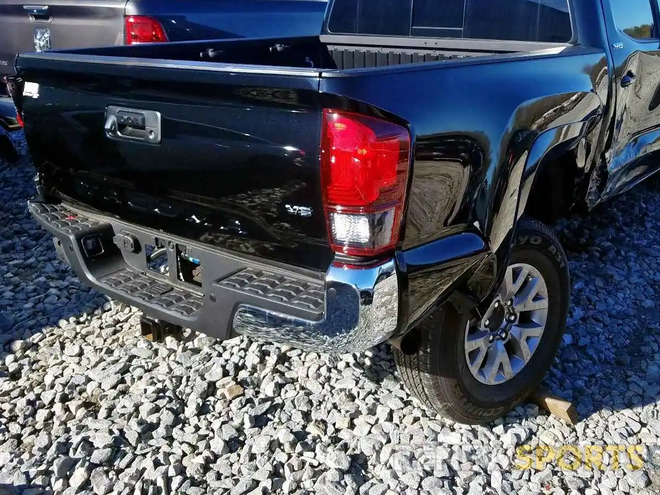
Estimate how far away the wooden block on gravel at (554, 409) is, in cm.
284.6
